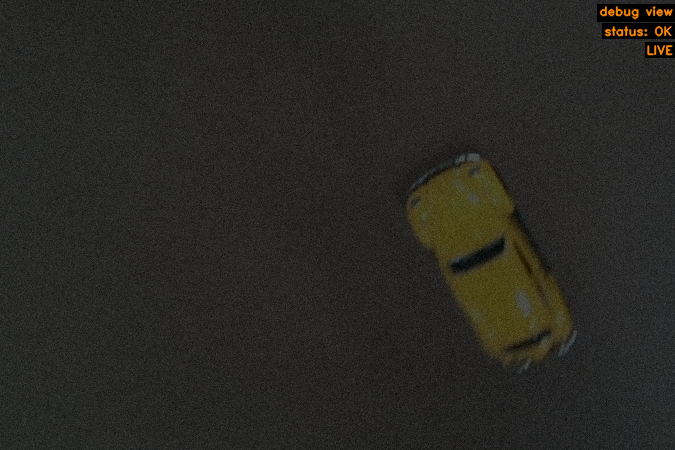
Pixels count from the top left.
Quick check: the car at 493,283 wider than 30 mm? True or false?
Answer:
true
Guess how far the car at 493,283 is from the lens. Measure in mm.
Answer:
267
